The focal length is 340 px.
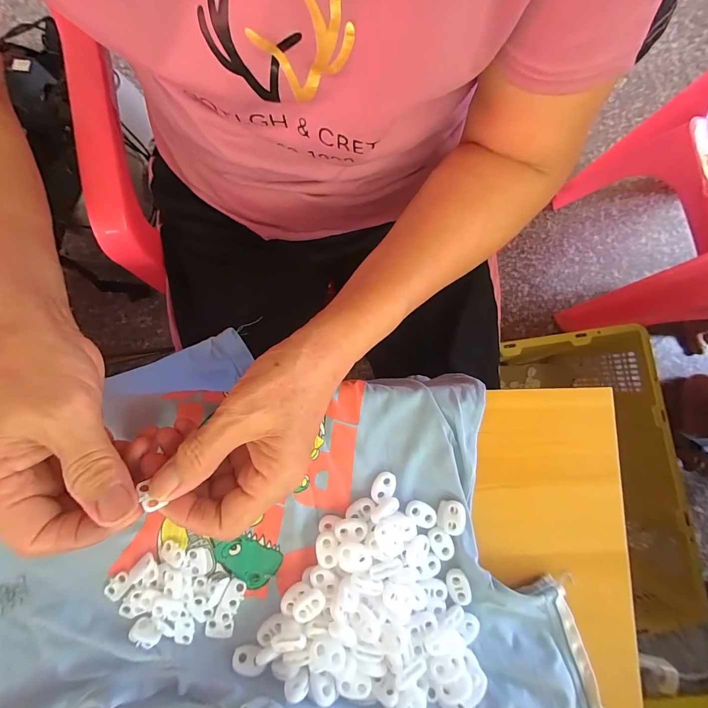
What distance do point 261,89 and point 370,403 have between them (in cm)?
20.9

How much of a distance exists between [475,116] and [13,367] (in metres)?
0.323

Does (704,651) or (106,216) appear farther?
(704,651)

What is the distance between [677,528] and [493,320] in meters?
0.485

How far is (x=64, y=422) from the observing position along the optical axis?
16.6 cm

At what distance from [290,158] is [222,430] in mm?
208

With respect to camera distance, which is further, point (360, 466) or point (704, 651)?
point (704, 651)

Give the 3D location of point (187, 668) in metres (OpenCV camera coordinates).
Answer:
(-0.108, 0.205, 0.224)

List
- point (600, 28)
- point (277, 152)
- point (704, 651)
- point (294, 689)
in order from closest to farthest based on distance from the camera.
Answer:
point (600, 28), point (294, 689), point (277, 152), point (704, 651)

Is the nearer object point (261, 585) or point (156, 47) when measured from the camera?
point (156, 47)

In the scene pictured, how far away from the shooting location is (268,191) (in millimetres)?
319

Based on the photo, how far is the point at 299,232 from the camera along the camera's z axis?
1.193 feet

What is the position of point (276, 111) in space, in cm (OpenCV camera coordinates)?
(-4.9, -15.5, 22.0)

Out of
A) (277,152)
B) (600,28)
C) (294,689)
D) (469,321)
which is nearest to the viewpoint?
(600,28)

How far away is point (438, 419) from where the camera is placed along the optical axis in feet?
0.821

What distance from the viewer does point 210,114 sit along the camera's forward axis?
9.60 inches

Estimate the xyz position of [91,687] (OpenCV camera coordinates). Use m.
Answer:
(-0.168, 0.214, 0.220)

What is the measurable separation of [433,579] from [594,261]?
2.903 feet

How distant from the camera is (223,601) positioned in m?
0.233

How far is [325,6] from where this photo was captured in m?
0.158

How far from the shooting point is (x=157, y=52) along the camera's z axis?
0.184 meters

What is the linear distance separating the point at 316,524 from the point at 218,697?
4.46 inches

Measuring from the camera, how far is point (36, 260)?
0.721ft
